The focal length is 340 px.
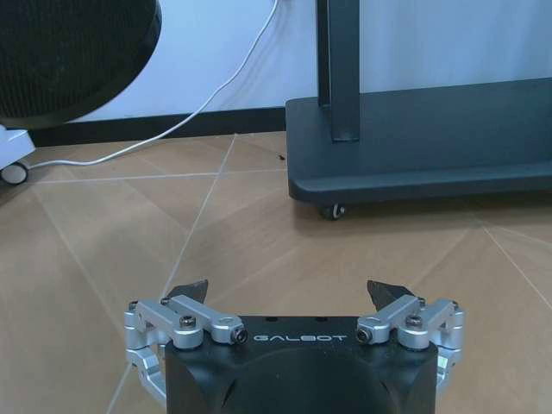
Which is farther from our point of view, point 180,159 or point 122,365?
point 180,159

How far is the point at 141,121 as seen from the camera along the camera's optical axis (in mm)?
852

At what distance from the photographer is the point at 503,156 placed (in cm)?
42.0

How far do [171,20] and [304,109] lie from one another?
0.366 m

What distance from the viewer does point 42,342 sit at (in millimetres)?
340

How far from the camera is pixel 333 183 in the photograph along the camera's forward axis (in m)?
0.405

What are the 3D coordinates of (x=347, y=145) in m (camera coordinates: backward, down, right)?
(-0.491, -0.093, 0.110)

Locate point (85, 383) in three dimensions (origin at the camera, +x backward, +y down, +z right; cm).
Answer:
(-29.9, 15.5, -16.6)

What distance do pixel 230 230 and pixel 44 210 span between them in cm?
35.7

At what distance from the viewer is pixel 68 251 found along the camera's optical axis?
1.563 feet

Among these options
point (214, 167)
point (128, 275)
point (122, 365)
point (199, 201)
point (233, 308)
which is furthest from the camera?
point (214, 167)

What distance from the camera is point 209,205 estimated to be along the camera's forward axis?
555 millimetres

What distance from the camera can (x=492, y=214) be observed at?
46.2 centimetres

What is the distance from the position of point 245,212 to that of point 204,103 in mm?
391

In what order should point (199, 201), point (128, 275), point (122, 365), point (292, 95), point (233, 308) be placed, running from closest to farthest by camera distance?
point (122, 365) → point (233, 308) → point (128, 275) → point (199, 201) → point (292, 95)

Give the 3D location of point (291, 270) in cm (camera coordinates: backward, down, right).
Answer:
(-40.4, 7.3, 2.3)

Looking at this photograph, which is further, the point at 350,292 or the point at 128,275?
the point at 128,275

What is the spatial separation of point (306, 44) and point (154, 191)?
1.507 feet

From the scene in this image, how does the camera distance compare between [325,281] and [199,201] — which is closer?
[325,281]

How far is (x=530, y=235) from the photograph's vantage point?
417 millimetres

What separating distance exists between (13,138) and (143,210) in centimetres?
33.2

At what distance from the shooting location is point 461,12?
69.0cm

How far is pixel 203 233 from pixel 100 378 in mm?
227
